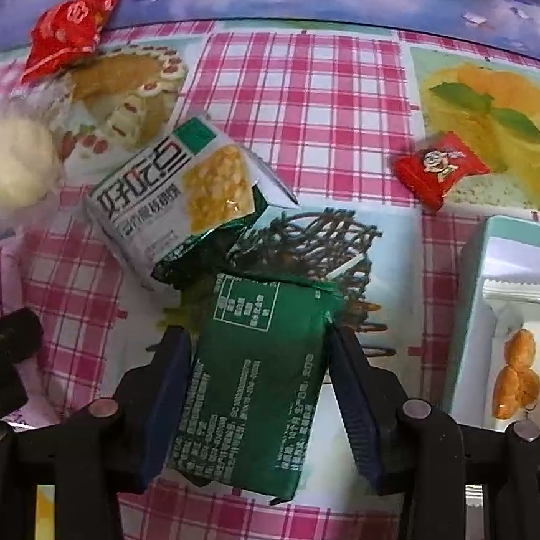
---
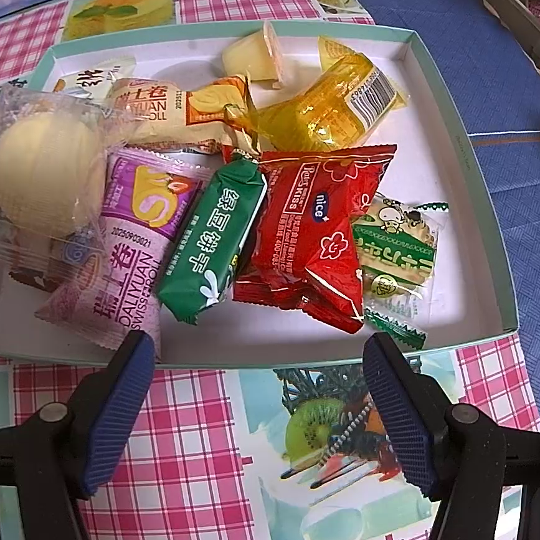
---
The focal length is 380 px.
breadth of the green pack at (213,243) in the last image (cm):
3
